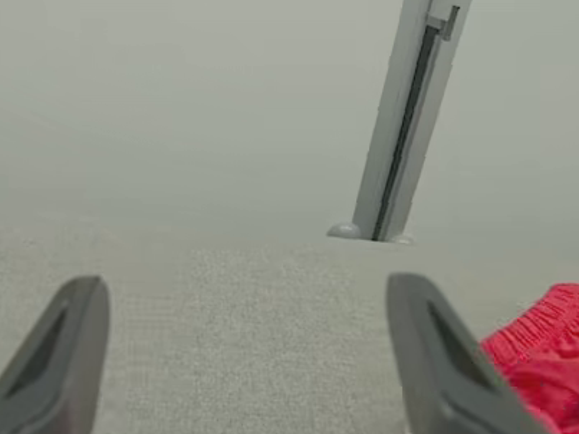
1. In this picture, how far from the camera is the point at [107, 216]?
About 0.844 meters
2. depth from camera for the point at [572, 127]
About 0.831 meters
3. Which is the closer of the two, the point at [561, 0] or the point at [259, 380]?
The point at [259, 380]
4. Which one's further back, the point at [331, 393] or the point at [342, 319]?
The point at [342, 319]
